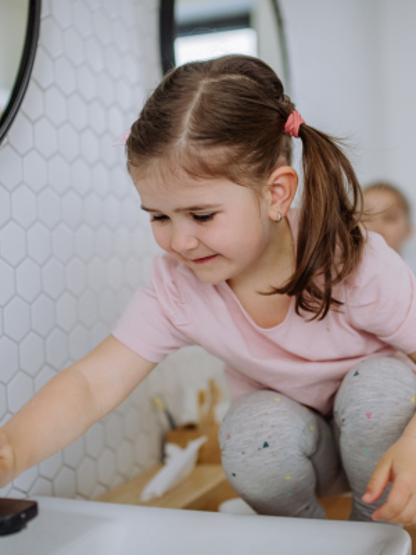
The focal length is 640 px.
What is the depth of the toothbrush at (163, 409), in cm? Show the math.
Edge pixels: (153, 396), (175, 429)
True size parallel to the image plane ≈ 7.1 cm
Size in the image = √((175 − 153)² + (429 − 396)²) = 40 px
Depth = focal length × true size / size in the image = 640 × 7.1 / 40 = 113.6 cm
